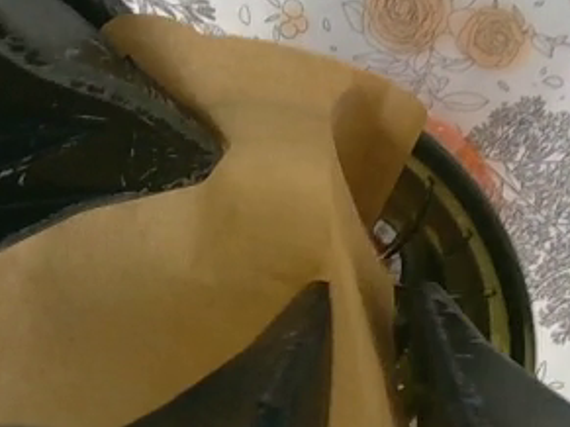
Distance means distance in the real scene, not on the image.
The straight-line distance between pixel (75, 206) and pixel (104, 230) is 0.7 in.
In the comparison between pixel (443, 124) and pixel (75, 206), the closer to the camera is pixel (75, 206).
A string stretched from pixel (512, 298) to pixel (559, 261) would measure 8.0 in.
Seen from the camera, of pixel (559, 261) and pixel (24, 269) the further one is pixel (559, 261).
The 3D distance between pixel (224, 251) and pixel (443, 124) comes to 8.4 in.
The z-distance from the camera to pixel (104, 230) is 6.2 in.
